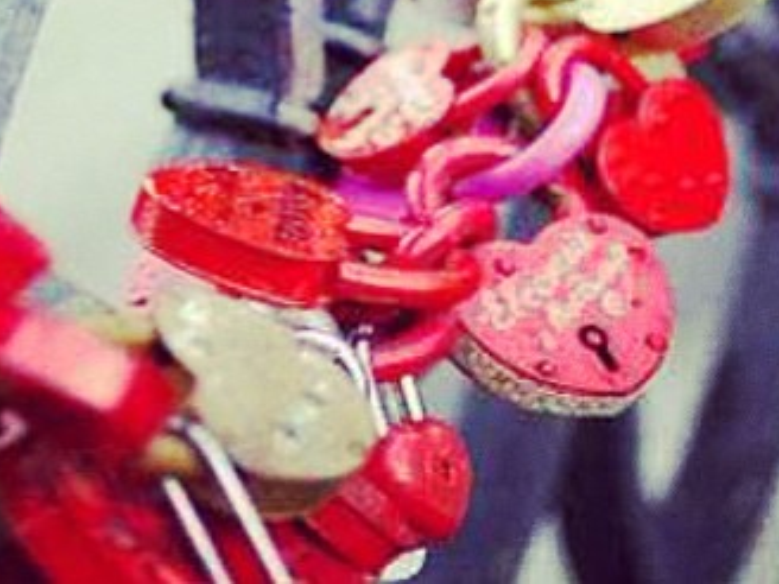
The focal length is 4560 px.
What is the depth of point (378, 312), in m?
1.21
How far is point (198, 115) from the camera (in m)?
1.34
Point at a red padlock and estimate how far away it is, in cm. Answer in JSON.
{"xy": [281, 240], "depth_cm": 117.9}
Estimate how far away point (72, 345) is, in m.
1.05
